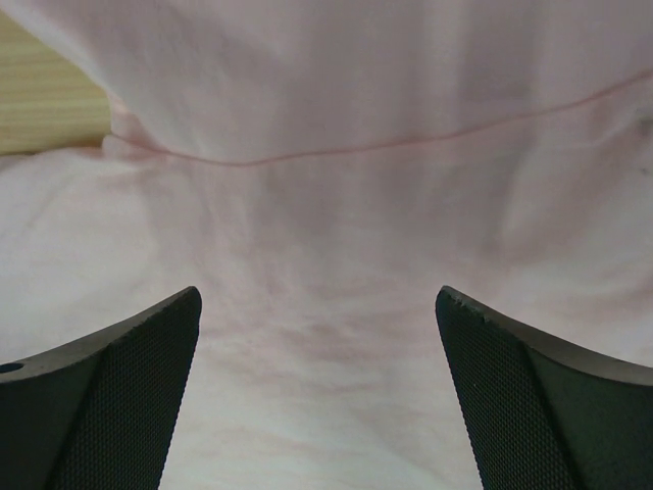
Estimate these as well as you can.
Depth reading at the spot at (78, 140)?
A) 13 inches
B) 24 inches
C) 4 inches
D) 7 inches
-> D)
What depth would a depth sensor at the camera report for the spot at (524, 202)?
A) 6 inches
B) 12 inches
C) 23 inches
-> A)
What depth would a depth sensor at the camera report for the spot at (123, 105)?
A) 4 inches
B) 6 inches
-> B)
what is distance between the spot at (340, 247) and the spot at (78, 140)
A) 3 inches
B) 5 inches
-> B)
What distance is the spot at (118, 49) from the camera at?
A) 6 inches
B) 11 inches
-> A)
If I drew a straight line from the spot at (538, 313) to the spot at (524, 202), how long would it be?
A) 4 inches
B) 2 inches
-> B)
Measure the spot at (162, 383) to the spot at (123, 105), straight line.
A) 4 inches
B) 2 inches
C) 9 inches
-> A)
